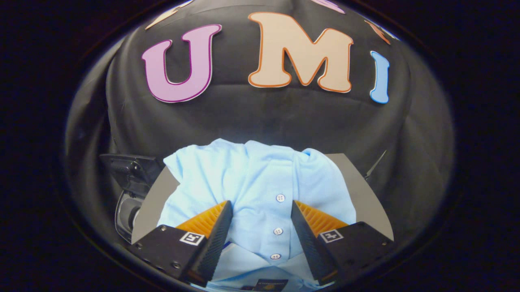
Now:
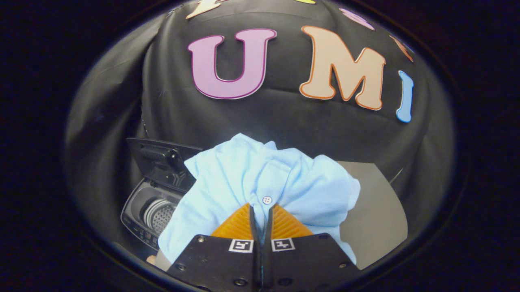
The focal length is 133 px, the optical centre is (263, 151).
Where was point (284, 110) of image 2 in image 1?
[237, 104]
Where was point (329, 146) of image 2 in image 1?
[295, 136]
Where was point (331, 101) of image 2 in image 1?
[289, 88]
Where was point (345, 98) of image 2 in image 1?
[304, 82]
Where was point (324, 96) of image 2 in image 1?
[279, 84]
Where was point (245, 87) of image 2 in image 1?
[195, 86]
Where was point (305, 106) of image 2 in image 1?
[260, 97]
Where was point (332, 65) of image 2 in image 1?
[285, 50]
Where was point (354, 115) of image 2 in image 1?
[319, 100]
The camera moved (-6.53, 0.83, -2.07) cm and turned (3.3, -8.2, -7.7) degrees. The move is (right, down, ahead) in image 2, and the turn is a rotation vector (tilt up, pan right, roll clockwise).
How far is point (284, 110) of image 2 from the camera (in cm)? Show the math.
Match in image 1: (237, 104)
Lens distortion: too large to triangulate
Estimated depth ~ 38.4 cm
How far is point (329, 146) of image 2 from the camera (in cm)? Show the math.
Match in image 1: (295, 136)
Lens distortion: too large to triangulate
Estimated depth ~ 43.6 cm
